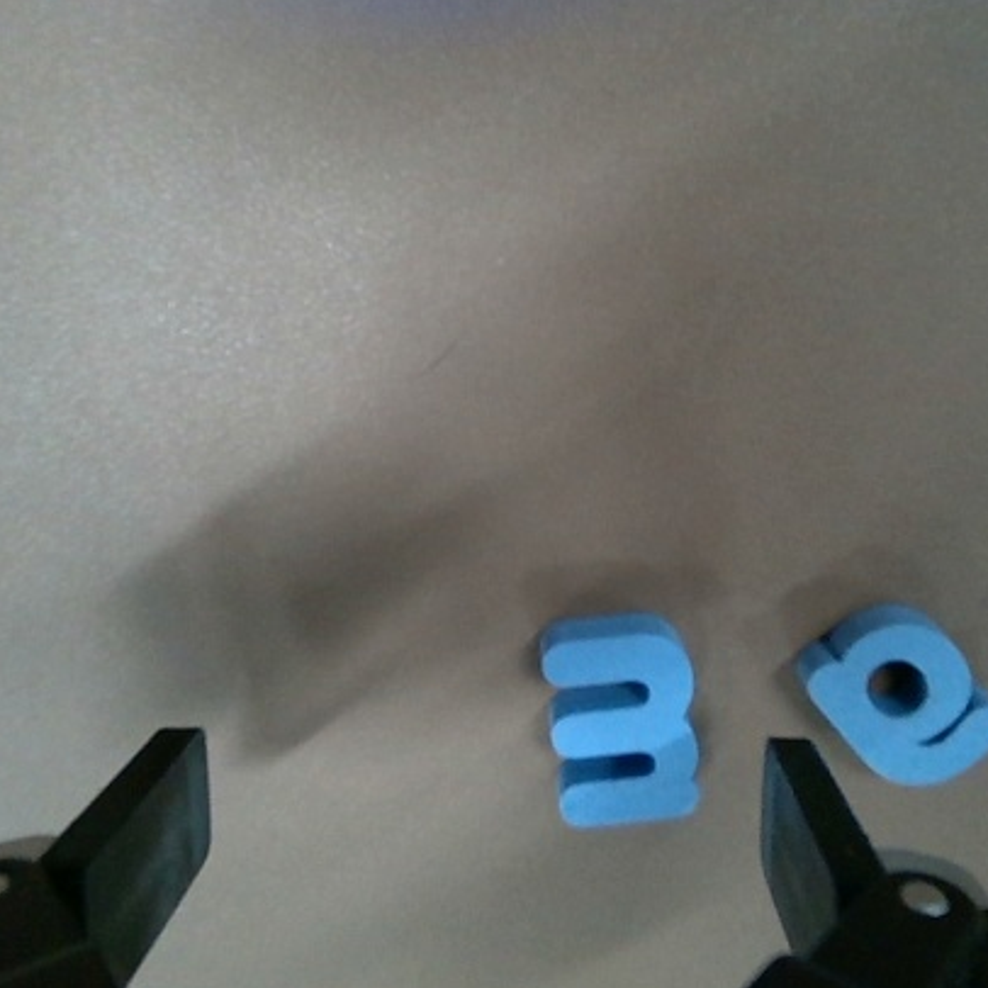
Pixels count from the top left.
**Question:** Set the gripper width for the blue letter near (621, 672): how wide is it? Tell me briefly.
**Answer:** I'd say 23 millimeters.

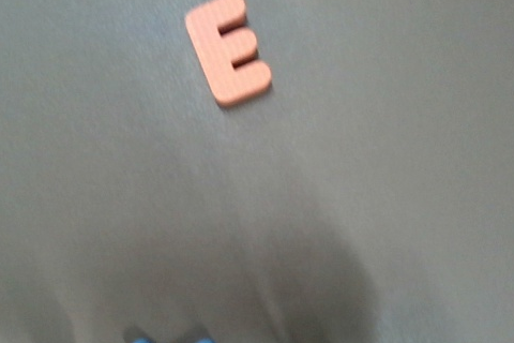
**Question:** Set the gripper width for the orange letter: how wide is it? Tell me briefly.
**Answer:** I'd say 19 millimeters.

